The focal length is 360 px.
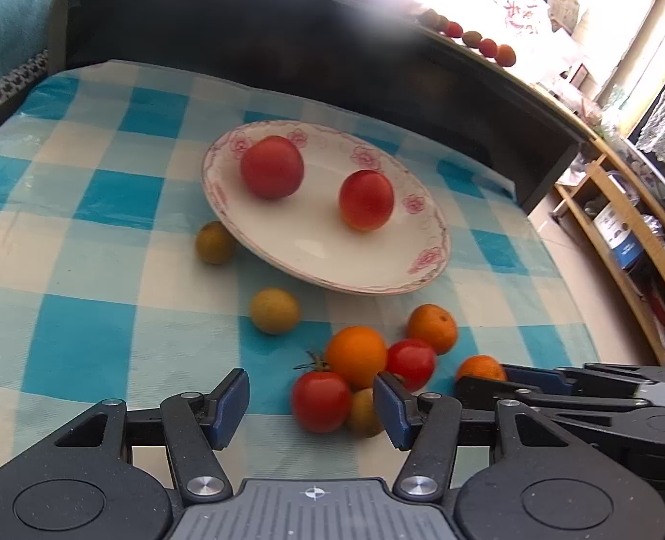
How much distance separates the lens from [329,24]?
0.879 ft

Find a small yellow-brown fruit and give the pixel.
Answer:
(364, 413)

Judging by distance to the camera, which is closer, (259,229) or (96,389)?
(96,389)

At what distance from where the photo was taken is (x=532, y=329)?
0.912 ft

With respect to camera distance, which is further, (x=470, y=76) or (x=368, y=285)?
(x=470, y=76)

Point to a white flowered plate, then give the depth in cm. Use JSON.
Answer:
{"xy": [316, 254], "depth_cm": 23.9}

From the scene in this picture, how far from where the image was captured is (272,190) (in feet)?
0.79

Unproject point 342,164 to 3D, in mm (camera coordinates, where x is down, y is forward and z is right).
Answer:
(-94, 311, 9)

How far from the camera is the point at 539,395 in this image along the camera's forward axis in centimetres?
14.5

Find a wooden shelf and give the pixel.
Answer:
(655, 255)

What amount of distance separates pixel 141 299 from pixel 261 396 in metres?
0.08

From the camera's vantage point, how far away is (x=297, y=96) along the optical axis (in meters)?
0.33

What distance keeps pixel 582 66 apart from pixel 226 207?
2027 mm

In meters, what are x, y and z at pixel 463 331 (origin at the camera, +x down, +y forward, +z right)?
(0.044, 0.250, 0.096)

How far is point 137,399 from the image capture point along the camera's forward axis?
0.14 m

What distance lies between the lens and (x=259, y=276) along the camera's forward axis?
216 mm

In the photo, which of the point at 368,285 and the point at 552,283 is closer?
the point at 368,285

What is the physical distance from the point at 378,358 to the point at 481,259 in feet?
0.61

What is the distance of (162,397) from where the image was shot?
0.481 ft

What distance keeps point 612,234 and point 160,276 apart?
1.43 meters

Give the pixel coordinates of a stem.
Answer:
(318,362)
